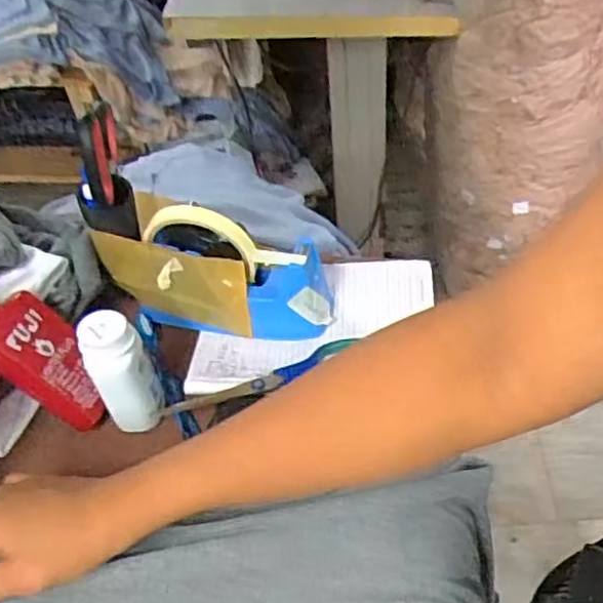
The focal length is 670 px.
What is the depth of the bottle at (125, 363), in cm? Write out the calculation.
Edge pixels: (92, 312), (151, 430)
Actual span ≈ 9.5 cm
Span in the image = √((151 − 92)² + (430 − 312)²) = 132 px
Distance = focal length × actual span ÷ span in the image = 670 × 9.5 ÷ 132 = 48.2 cm
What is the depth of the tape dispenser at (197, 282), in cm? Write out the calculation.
Edge pixels: (92, 241), (332, 302)
Actual span ≈ 20.4 cm
Span in the image = √((332 − 92)² + (302 − 241)²) = 248 px
Distance = focal length × actual span ÷ span in the image = 670 × 20.4 ÷ 248 = 55.1 cm
